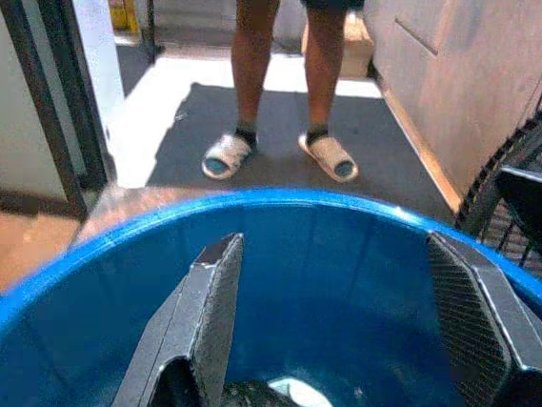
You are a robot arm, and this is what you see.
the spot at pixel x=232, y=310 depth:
10 centimetres
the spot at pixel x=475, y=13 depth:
103 centimetres
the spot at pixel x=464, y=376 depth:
8 centimetres
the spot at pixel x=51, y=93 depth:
86 centimetres
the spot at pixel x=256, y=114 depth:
119 centimetres
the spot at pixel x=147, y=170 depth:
114 centimetres
